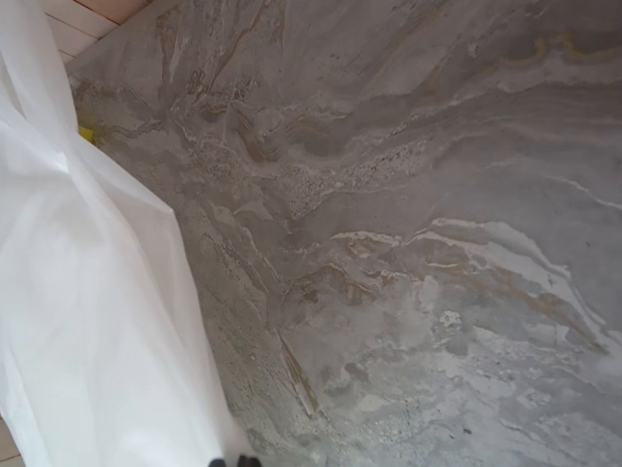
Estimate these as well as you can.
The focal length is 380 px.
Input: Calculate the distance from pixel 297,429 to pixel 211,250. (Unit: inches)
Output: The distance is about 5.7in.
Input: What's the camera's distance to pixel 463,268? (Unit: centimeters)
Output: The camera is 20.2cm from pixel 463,268.
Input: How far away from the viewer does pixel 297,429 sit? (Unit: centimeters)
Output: Pixel 297,429 sits about 24.9cm away.
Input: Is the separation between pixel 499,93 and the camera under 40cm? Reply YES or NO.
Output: YES
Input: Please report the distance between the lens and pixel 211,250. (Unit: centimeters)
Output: It's 30.4cm away.
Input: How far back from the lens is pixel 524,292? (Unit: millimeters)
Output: The camera is 188mm from pixel 524,292.
